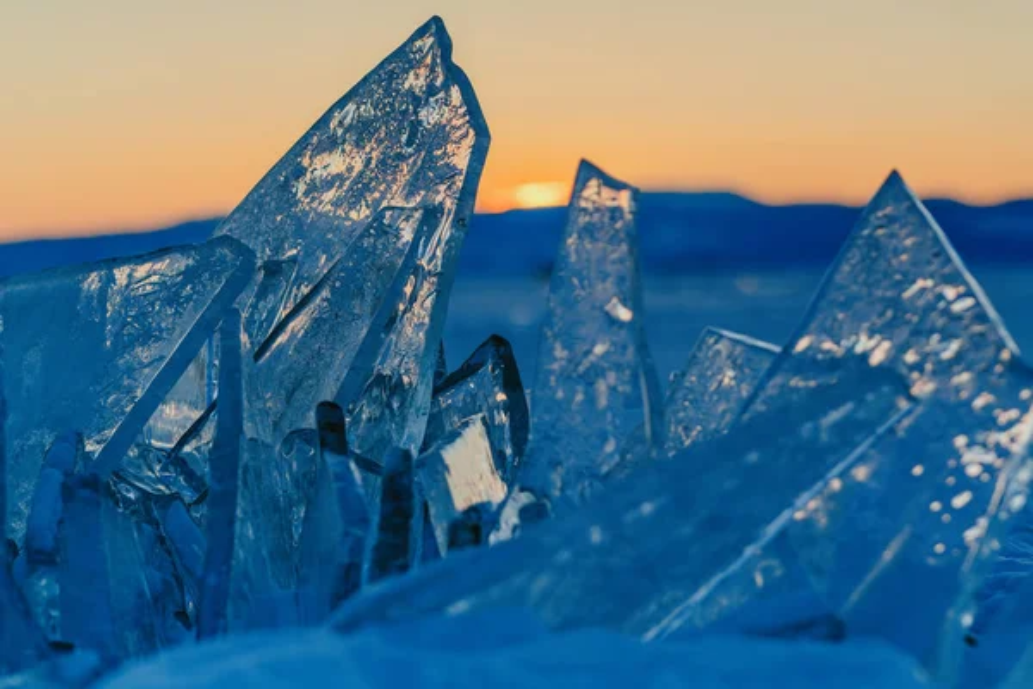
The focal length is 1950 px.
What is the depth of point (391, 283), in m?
1.82
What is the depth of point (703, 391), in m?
1.83
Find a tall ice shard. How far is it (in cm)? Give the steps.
Location: (365, 248)
Edge pixels: (310, 424), (434, 18)
Apparent size = sqrt((434 - 310)^2 + (424 - 18)^2) = 425 px
Actual size: about 41.1 cm
Depth = focal length * actual size / apparent size = 1950 * 41.1 / 425 = 188.6 cm
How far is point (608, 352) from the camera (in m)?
1.69
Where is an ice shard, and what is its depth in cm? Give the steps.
Location: (655, 526)
Edge pixels: (340, 624), (908, 412)
Apparent size = sqrt((908 - 340)^2 + (624 - 412)^2) = 606 px
Actual size: about 43.8 cm
Depth = focal length * actual size / apparent size = 1950 * 43.8 / 606 = 140.9 cm
